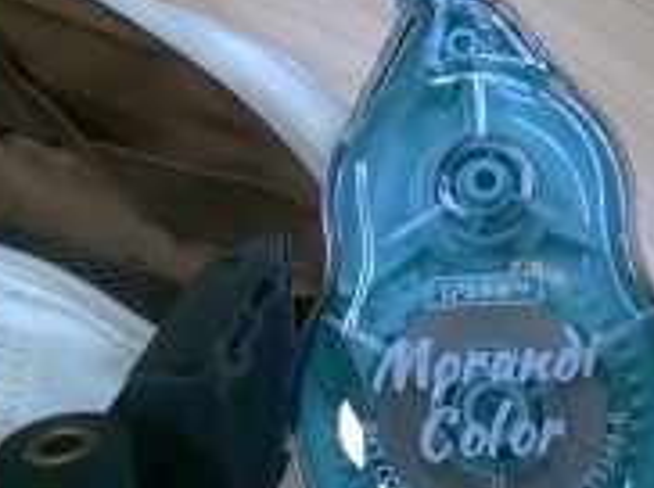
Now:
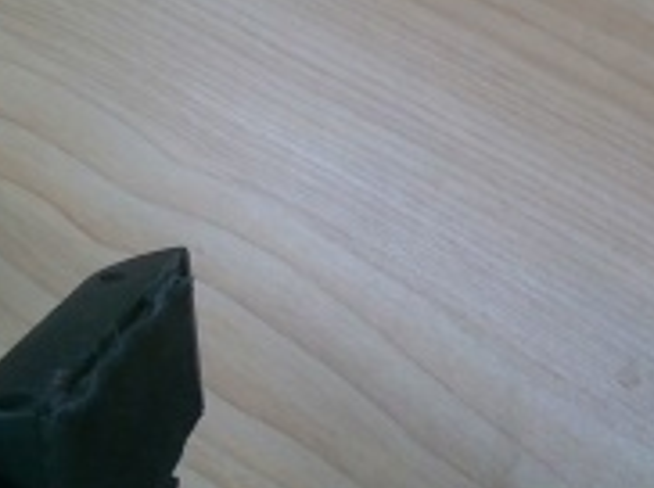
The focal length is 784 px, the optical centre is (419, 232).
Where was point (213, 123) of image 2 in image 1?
hidden
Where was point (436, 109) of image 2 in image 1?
out of view
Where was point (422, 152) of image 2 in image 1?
out of view
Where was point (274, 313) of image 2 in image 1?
hidden
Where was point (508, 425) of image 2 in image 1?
out of view
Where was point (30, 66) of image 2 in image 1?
hidden
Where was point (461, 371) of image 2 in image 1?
out of view
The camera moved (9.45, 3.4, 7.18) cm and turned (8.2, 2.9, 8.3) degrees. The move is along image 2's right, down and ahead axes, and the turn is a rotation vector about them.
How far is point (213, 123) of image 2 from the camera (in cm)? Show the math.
Same point in image 1: hidden, so can't triangulate
Depth by eye: about 20.0 cm
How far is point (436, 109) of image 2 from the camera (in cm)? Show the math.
Same point in image 1: out of view, so can't triangulate
Depth by eye: about 20.4 cm
